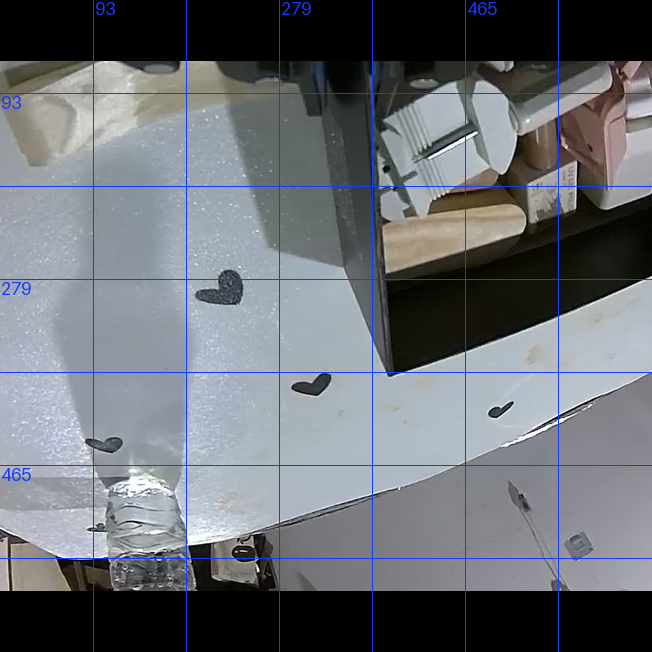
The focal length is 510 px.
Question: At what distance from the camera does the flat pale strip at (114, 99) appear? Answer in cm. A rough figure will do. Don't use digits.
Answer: sixteen centimetres

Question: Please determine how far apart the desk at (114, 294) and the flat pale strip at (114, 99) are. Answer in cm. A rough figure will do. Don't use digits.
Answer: eleven centimetres

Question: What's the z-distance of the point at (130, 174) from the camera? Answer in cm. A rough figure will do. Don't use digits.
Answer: nineteen centimetres

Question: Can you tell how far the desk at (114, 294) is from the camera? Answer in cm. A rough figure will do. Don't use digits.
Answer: twenty-three centimetres

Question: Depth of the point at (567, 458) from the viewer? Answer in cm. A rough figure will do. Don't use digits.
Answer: one hundred ten centimetres

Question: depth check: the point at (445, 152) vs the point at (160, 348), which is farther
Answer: the point at (160, 348)

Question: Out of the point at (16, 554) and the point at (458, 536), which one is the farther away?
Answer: the point at (16, 554)

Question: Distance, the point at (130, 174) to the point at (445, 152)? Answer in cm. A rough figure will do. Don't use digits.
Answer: twelve centimetres

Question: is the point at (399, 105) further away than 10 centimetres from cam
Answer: yes

